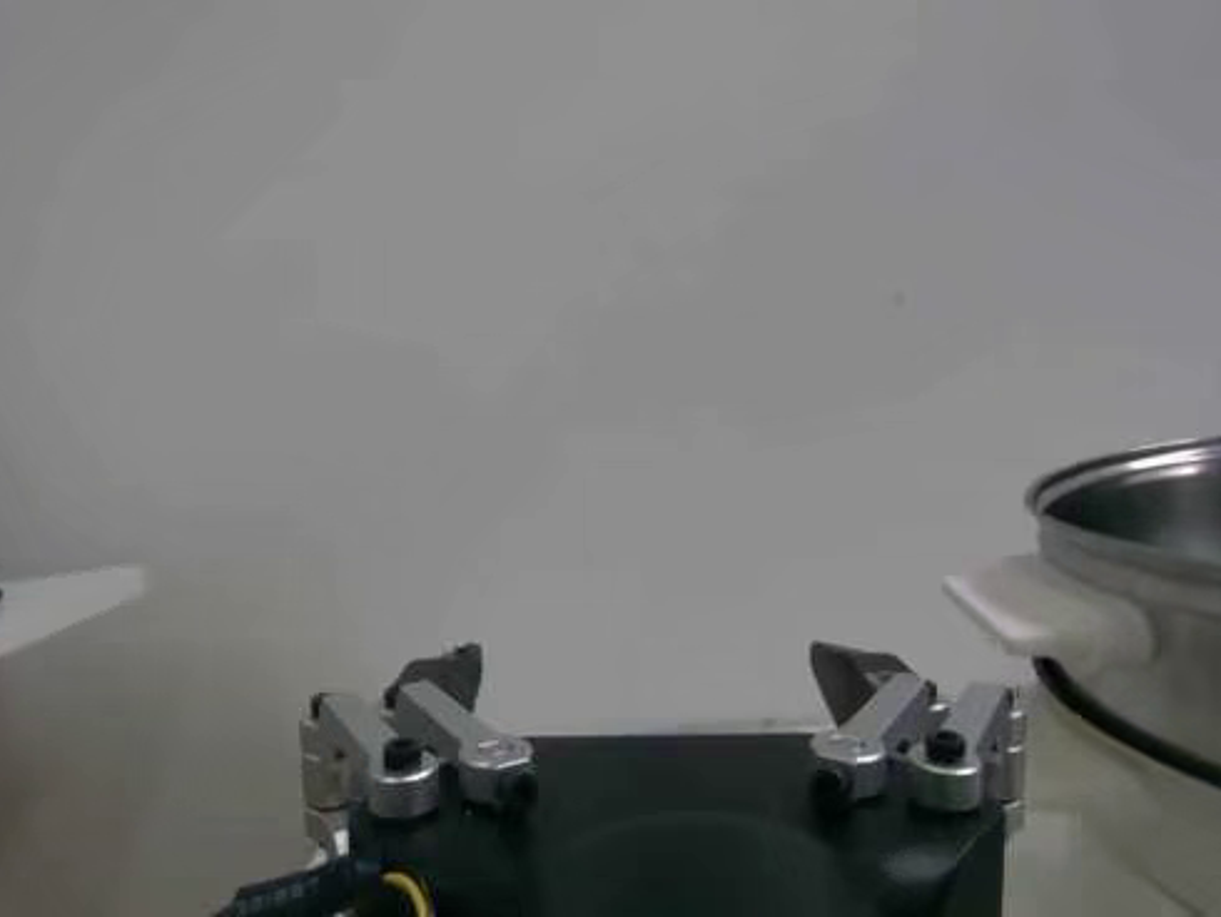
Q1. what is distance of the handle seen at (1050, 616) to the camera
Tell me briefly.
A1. 286 mm or so.

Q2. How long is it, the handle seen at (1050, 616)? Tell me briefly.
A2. 75 mm or so.

